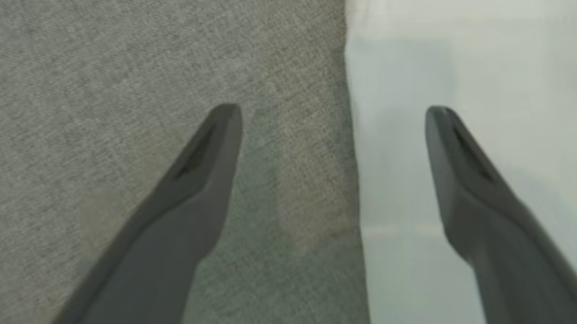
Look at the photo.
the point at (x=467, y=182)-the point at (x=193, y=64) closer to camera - the point at (x=467, y=182)
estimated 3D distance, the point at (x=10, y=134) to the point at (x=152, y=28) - 55 mm
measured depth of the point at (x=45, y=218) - 146 mm
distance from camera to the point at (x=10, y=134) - 147 mm
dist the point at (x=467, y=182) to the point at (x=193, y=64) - 90 mm
